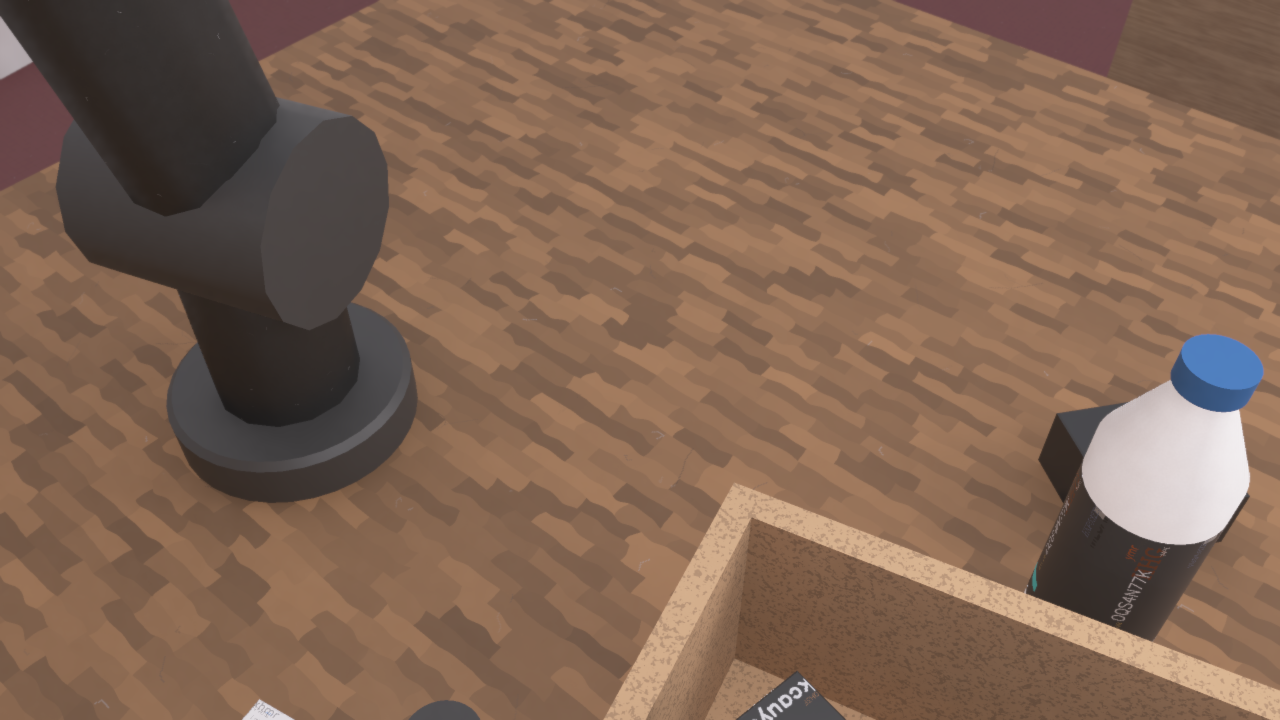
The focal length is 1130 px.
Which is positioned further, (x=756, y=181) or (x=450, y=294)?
(x=756, y=181)

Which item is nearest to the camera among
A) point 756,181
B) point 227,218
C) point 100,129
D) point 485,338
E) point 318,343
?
point 100,129

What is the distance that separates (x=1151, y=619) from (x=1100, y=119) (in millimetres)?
505

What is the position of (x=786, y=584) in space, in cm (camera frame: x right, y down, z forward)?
(6.4, 9.9, 49.5)

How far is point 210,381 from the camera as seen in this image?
646mm

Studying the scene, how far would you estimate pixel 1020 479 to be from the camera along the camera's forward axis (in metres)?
0.64

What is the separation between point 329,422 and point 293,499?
47 millimetres

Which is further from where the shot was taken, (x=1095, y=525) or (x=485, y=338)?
(x=485, y=338)

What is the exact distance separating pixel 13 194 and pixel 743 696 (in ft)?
2.12

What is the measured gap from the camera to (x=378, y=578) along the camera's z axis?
1.950 ft

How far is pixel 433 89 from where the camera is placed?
0.92 m

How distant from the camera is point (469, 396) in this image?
0.69m

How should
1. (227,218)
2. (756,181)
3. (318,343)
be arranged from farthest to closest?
(756,181) > (318,343) > (227,218)

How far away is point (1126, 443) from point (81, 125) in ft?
1.49

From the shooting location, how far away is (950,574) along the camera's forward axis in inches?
17.87

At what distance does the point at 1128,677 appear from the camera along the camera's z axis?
0.43 meters

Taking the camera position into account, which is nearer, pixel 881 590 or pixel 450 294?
pixel 881 590

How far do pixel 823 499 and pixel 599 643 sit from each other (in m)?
0.15

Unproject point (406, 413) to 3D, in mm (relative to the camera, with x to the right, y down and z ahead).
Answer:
(-135, 31, 651)

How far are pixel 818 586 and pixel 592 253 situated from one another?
357 mm

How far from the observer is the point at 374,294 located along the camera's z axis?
74.9 centimetres

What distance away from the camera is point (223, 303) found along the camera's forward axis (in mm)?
538

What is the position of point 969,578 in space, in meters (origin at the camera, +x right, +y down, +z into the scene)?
(0.132, 0.088, 0.453)
